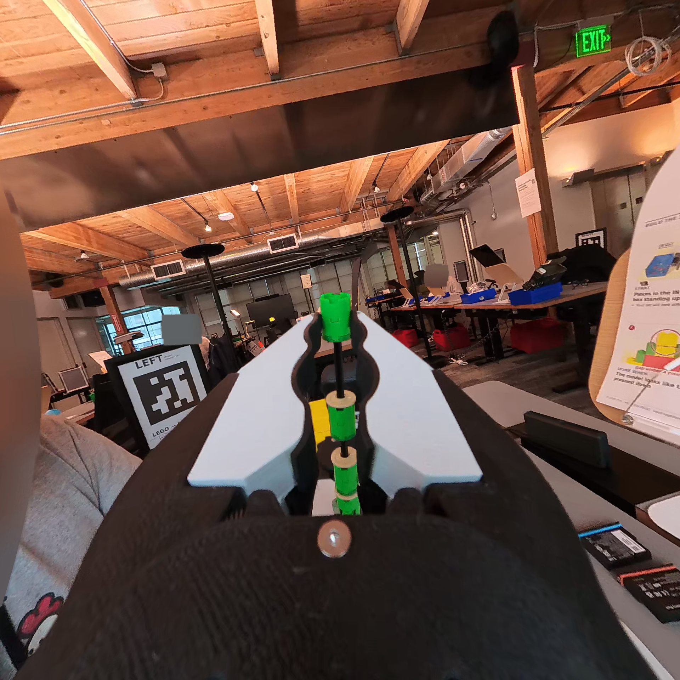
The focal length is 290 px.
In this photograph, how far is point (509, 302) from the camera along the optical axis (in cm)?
235.4

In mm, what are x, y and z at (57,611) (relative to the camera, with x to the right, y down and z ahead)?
(-287, 275, 289)

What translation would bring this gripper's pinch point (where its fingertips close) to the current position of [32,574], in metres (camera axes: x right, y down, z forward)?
(-0.305, 0.247, 0.131)

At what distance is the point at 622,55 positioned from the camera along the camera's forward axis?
299.4cm

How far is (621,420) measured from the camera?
359mm

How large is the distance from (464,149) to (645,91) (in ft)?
10.981

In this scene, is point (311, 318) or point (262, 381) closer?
point (262, 381)

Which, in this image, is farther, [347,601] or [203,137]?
[203,137]

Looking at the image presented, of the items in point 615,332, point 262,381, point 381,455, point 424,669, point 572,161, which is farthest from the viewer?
point 572,161

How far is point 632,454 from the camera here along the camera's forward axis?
1.534 ft

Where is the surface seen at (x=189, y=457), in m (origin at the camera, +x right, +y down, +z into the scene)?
(-0.036, 0.028, 0.068)

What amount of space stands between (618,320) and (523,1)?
404.4cm

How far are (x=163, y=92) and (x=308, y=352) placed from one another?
11.796 feet

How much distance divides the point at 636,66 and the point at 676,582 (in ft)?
16.308

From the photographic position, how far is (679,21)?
2946 mm

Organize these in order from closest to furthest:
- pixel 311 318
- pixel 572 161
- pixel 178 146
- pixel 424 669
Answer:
1. pixel 424 669
2. pixel 311 318
3. pixel 178 146
4. pixel 572 161

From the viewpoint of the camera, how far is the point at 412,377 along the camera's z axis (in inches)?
3.62

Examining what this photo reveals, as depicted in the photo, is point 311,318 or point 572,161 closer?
point 311,318

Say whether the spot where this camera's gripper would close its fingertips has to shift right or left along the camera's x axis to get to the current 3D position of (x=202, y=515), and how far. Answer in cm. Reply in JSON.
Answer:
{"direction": "left", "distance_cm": 2.6}

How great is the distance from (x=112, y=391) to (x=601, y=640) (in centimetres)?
252.0

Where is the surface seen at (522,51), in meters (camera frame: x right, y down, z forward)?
(1.782, -2.813, 2.785)

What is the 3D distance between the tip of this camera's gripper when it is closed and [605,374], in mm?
432

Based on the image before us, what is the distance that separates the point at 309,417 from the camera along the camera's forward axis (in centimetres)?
7.8

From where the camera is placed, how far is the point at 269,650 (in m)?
0.039

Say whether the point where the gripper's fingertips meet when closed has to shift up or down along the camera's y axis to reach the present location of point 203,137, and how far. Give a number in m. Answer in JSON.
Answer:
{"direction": "up", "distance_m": 1.871}

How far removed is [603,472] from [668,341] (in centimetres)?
24.7

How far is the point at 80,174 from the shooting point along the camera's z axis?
2.606 meters
